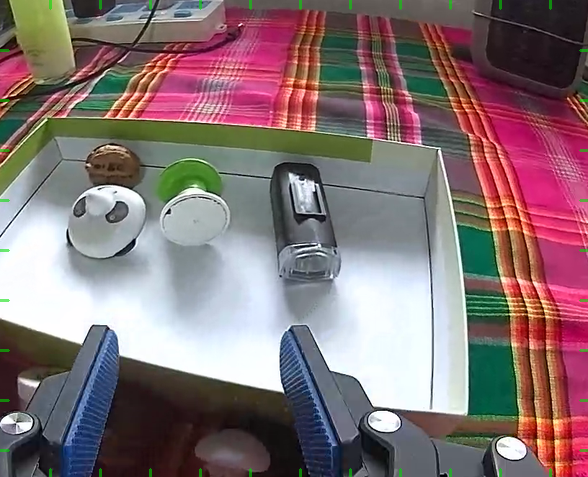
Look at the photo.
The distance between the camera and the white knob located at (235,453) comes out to 131 millimeters.
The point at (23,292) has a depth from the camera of 191 millimeters.
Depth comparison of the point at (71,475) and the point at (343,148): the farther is the point at (343,148).
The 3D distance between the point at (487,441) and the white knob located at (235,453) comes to 102 millimeters.
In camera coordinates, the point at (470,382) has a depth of 174 millimeters.
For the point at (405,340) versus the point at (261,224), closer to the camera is the point at (405,340).
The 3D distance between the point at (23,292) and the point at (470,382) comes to 215 millimeters.
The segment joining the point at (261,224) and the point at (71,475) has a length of 175 millimeters.
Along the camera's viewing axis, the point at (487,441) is 155 millimeters out.
